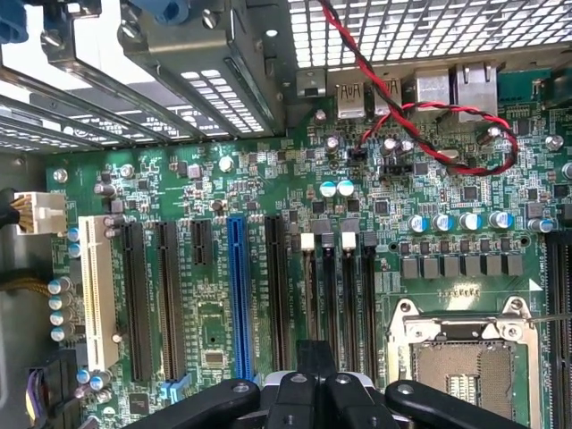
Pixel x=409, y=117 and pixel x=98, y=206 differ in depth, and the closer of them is pixel x=409, y=117.
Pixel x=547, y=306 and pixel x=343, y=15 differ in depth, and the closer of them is pixel x=343, y=15.
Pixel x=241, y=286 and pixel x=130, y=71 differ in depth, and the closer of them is pixel x=130, y=71.
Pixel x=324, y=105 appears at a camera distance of 19 cm.
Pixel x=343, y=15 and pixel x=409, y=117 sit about 8 cm from each other.
